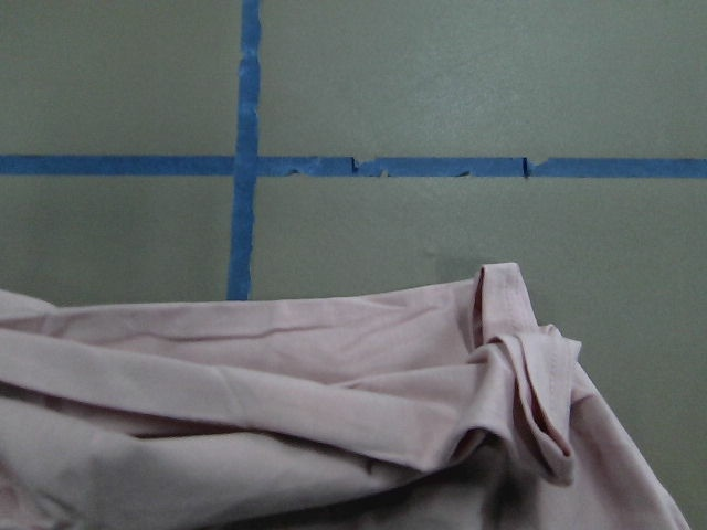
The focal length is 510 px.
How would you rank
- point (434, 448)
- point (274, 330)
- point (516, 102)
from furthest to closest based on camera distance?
point (516, 102) → point (274, 330) → point (434, 448)

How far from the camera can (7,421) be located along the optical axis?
18.1 centimetres

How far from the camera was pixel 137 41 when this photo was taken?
0.805 feet

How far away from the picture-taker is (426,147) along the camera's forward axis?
9.23 inches

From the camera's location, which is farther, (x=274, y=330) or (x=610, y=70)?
(x=610, y=70)

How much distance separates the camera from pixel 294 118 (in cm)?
23.6

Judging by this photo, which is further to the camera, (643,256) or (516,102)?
(516,102)

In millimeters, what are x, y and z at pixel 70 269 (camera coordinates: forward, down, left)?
(208, 3, 116)

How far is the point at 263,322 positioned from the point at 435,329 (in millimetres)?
69

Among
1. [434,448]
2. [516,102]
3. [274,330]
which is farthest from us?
[516,102]

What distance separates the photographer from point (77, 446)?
177 mm

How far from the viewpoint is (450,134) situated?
237mm

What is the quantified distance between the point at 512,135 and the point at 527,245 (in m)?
0.055

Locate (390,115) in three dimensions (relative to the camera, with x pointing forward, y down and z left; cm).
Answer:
(23.9, -6.9, -1.7)

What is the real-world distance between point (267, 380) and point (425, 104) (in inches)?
5.76

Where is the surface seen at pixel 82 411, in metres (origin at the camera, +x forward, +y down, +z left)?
(0.187, 0.054, 0.100)

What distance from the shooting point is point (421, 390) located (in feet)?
0.620

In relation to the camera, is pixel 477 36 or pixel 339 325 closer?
pixel 339 325

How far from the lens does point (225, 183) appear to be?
22.4cm

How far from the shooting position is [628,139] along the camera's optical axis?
24.2 cm

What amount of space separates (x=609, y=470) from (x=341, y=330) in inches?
4.35

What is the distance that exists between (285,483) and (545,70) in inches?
8.73

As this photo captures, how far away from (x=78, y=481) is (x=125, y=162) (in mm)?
130
